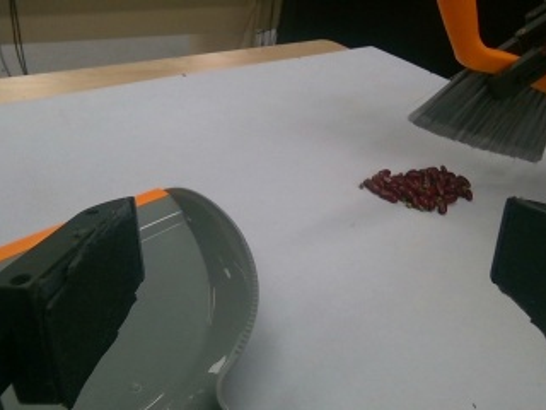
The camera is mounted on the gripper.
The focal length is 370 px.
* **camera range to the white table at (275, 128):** 37.7cm
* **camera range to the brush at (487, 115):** 30.9cm
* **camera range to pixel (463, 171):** 37.0cm
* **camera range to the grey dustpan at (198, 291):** 21.1cm
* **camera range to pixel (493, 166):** 39.0cm
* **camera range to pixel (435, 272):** 25.4cm
